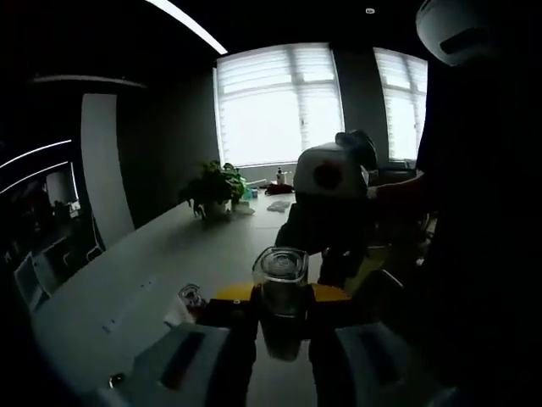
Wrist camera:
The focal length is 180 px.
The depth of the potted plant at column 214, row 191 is 1.0 metres.
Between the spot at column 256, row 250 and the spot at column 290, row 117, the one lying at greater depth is the spot at column 290, row 117.
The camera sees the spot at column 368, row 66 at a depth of 1.7 metres.
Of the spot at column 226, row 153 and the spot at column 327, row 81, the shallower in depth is the spot at column 327, row 81.
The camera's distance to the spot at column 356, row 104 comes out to 1.9 metres.
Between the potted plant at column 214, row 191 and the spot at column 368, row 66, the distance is 2.6 metres.
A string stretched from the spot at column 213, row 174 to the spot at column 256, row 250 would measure 0.5 metres.
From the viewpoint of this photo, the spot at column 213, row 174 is 1.0 metres away.
